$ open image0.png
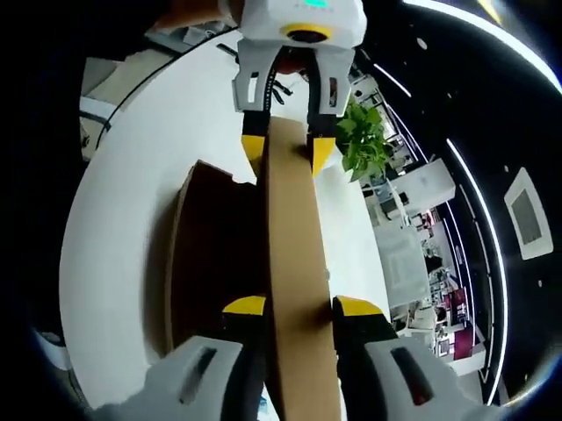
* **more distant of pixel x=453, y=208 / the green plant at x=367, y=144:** Pixel x=453, y=208.
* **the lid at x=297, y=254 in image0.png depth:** 12.1 cm.
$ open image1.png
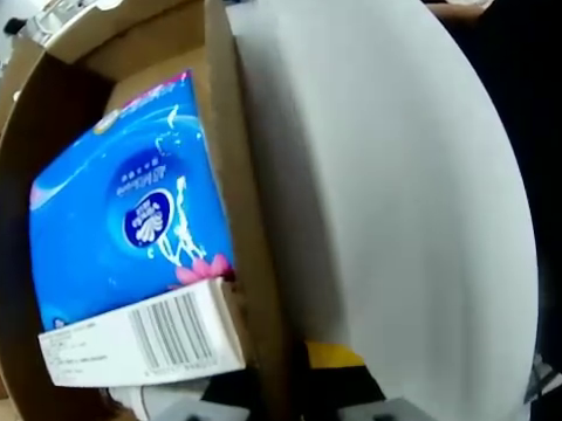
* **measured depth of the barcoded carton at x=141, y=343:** 6.2 cm.
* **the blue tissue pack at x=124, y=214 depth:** 7.7 cm.
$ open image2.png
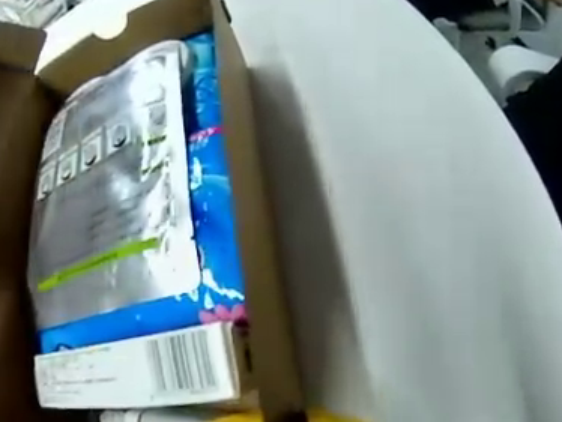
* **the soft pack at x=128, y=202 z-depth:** 14.2 cm.
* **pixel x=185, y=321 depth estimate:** 11.8 cm.
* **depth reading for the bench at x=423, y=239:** 16.5 cm.
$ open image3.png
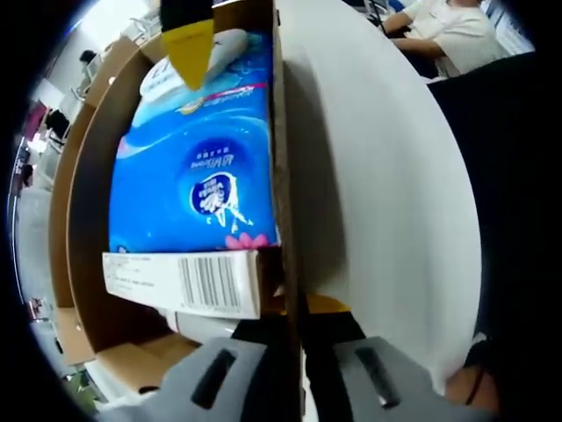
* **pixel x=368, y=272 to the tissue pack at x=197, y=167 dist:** 13.0 cm.
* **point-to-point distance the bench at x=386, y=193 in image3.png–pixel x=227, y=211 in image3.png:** 11.8 cm.
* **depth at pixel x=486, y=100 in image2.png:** 19.4 cm.
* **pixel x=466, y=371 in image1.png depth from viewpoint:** 10.0 cm.
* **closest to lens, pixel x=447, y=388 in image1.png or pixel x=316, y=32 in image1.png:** Pixel x=447, y=388 in image1.png.
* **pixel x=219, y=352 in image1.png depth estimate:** 5.9 cm.
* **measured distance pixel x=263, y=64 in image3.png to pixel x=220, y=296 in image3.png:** 13.8 cm.
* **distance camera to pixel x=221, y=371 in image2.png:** 10.0 cm.
